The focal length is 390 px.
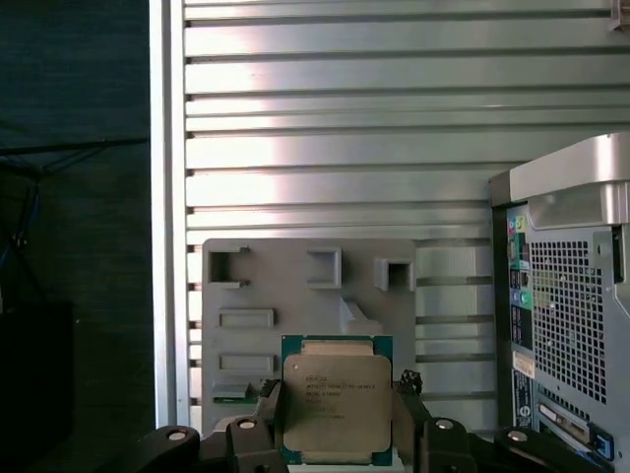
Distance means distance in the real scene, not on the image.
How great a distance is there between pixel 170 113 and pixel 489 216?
35.3 centimetres

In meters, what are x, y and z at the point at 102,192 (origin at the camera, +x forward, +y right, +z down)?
(1.256, -0.684, -0.159)

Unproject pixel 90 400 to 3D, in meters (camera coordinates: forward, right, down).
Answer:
(1.240, -0.719, 0.510)

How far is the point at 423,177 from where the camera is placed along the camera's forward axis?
406mm

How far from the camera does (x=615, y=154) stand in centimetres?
23.6

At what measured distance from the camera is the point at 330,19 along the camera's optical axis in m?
0.41

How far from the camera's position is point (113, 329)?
4.078ft

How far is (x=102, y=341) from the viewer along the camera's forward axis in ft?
4.08

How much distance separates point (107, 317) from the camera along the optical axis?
48.99 inches

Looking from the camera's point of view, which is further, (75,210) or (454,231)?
(75,210)

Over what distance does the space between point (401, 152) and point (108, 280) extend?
1.15 meters

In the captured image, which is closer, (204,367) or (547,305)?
(547,305)

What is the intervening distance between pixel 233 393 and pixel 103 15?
1405mm

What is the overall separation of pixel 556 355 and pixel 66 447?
58.08 inches

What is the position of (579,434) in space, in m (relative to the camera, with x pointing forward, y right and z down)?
(0.295, 0.203, 0.147)

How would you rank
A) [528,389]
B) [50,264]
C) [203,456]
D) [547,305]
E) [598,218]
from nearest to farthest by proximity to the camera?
1. [203,456]
2. [598,218]
3. [547,305]
4. [528,389]
5. [50,264]

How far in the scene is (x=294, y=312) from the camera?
0.40 m

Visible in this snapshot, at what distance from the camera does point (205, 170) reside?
1.352 feet

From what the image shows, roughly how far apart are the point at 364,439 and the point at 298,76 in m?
0.36

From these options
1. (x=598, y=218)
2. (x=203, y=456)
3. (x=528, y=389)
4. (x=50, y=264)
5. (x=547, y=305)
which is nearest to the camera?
(x=203, y=456)

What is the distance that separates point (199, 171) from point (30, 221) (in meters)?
1.07

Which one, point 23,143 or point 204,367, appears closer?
point 204,367

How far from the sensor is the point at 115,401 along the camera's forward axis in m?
1.24
